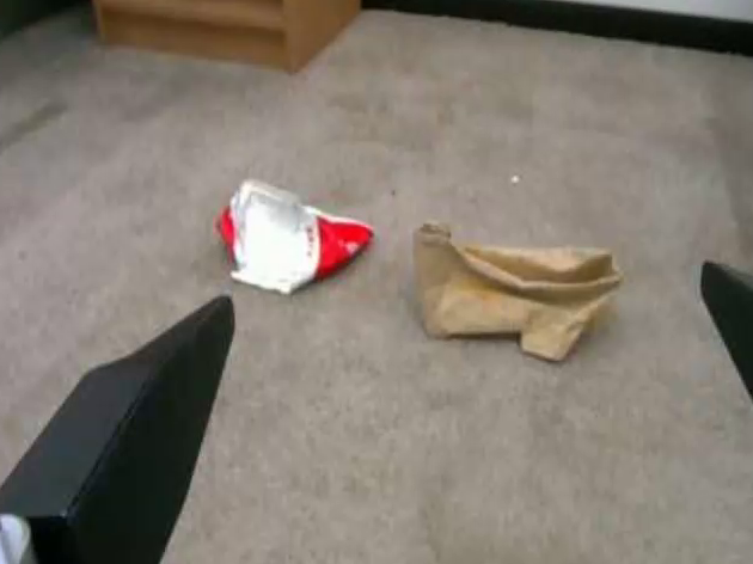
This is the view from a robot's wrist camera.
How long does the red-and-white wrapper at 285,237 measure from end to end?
13.5 cm.

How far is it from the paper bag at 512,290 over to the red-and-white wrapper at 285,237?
23.0 cm.

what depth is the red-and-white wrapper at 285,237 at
59.3 cm.

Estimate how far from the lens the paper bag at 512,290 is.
53.2 cm.

